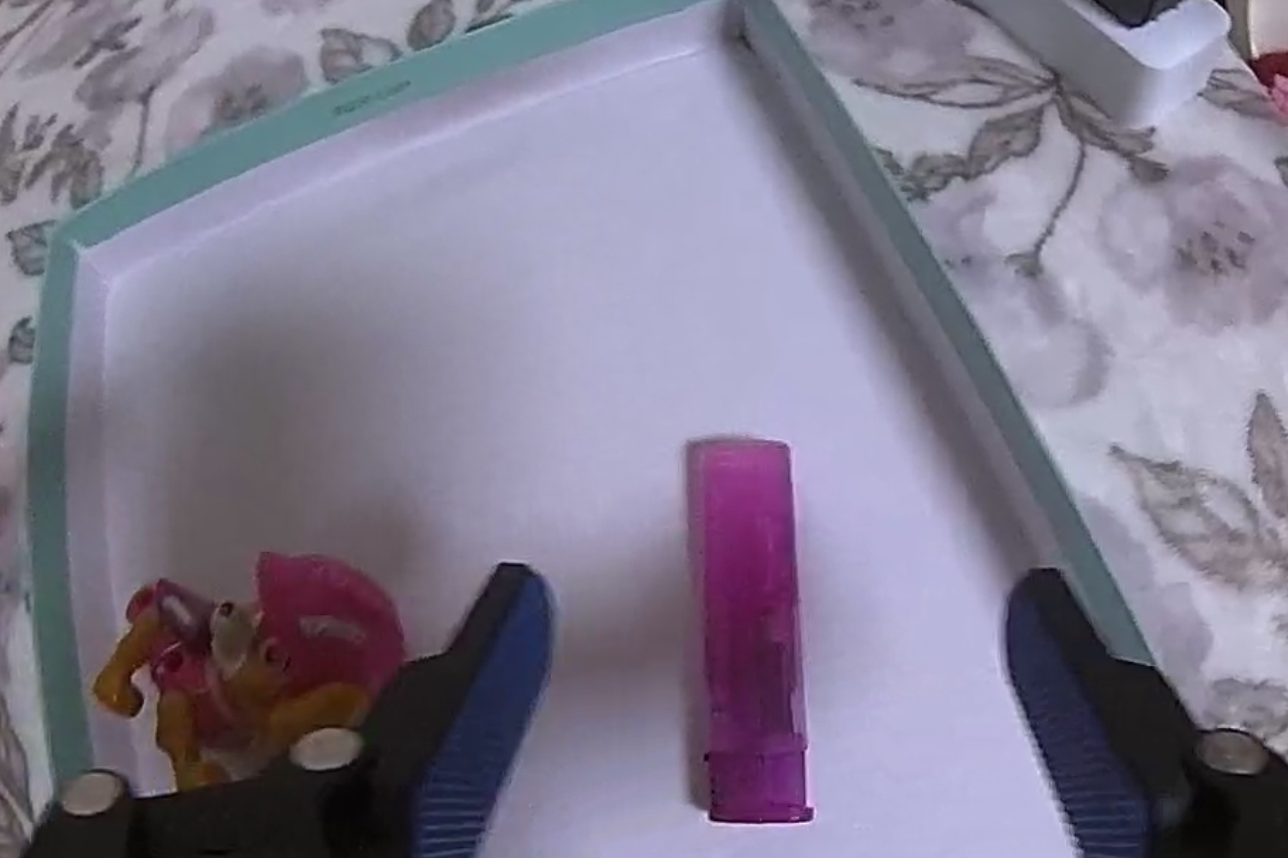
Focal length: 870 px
**Question:** Width across the purple tube located at 742,479, please. Report lengths in mm.
**Answer:** Approx. 19mm.

